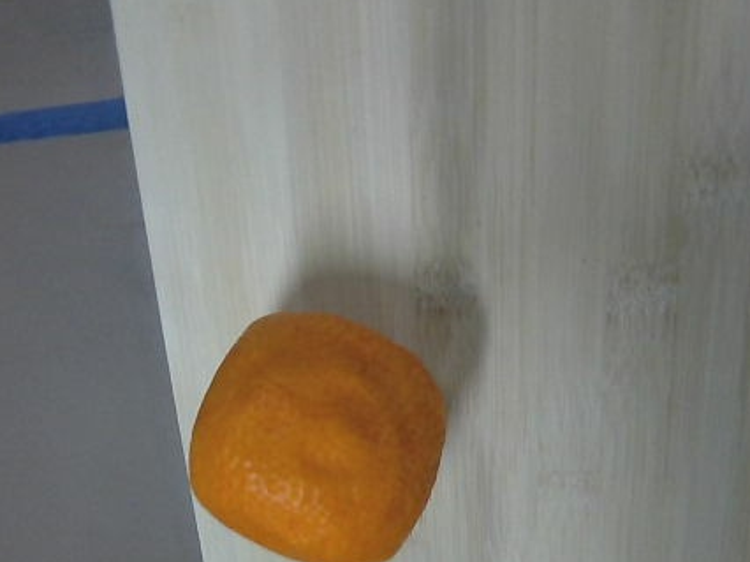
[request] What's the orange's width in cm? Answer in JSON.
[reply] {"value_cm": 6.7}
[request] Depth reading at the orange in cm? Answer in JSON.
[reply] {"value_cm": 21.1}
